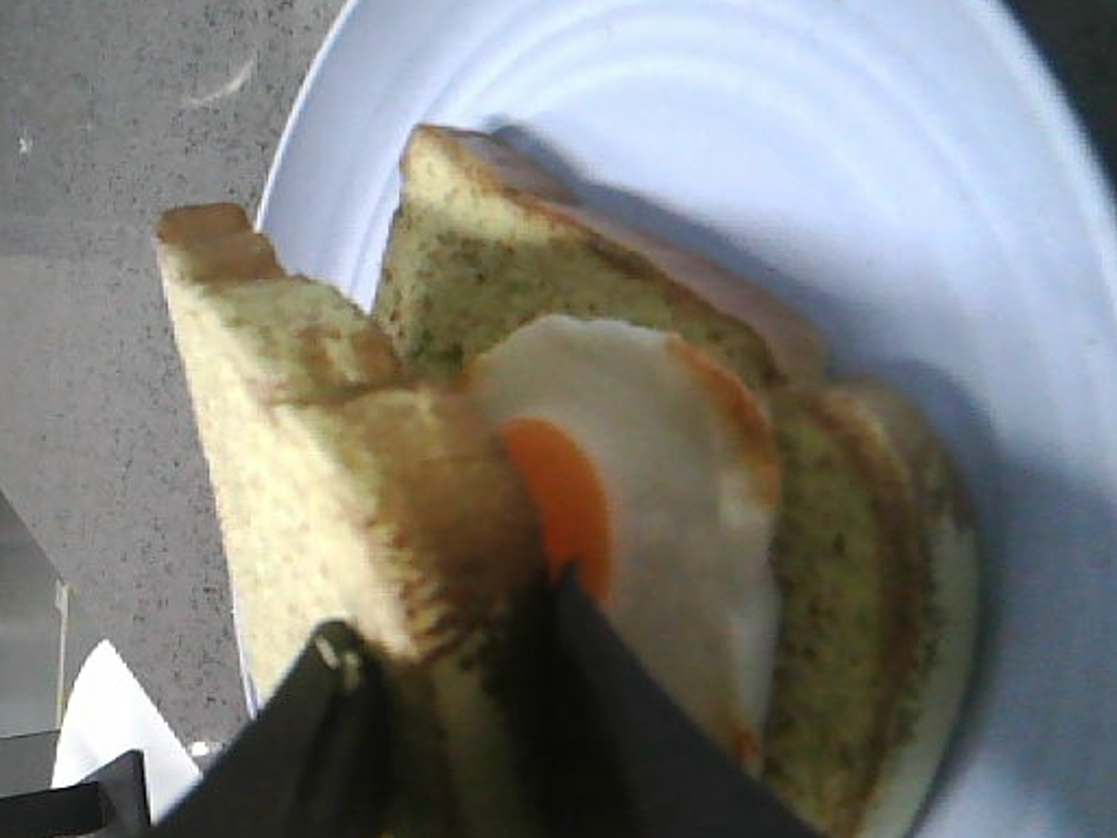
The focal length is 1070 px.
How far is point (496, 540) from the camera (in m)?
0.10
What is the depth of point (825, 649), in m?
0.14
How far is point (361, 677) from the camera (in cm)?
9.7
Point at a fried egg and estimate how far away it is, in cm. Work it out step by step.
Pixel: (622, 503)
Opposite edges: (578, 319), (765, 713)
Apparent size = √((765 - 578)² + (713 - 319)²) = 436 px
Actual size ≈ 6.0 cm
Depth = focal length × actual size / apparent size = 1070 × 6.0 / 436 = 14.7 cm
